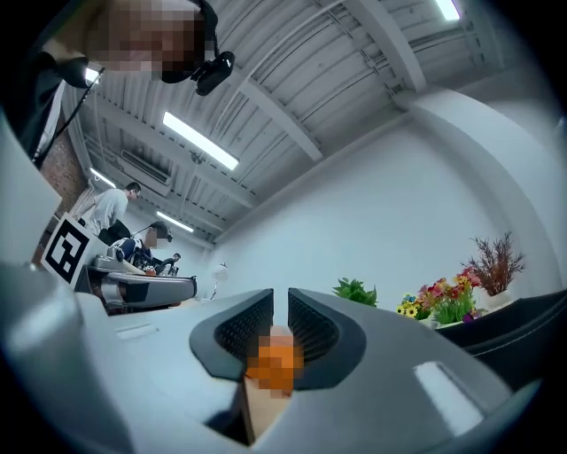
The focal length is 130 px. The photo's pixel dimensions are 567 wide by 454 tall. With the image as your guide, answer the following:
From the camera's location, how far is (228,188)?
8.190ft

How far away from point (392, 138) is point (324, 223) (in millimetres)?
1261

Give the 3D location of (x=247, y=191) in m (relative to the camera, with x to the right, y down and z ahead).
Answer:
(-0.775, -0.688, 2.780)

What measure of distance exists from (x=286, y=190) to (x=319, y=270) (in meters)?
1.457

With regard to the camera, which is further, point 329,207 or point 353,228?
point 329,207

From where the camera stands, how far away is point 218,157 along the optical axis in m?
1.567

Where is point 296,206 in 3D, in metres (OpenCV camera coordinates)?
(0.183, -0.255, 1.897)

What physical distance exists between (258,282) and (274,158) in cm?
195.4

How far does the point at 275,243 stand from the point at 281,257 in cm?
26.1

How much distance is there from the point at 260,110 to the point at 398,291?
2388mm

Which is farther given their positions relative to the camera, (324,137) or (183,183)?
(183,183)

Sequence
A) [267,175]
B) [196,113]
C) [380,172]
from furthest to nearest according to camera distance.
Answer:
[267,175]
[196,113]
[380,172]

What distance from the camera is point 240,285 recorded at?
205.5 cm

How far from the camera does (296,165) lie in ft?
7.032

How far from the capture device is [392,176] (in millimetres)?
997

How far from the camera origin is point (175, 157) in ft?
6.022

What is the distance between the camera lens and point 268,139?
1.822 meters

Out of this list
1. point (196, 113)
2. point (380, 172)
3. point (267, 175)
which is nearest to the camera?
point (380, 172)

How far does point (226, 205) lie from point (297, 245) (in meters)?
2.520

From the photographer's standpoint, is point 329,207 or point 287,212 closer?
point 329,207

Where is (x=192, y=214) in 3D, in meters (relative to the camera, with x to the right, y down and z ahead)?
(-2.581, -0.277, 3.365)

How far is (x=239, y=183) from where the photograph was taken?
8.687ft

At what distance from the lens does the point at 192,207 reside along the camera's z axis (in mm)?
3390
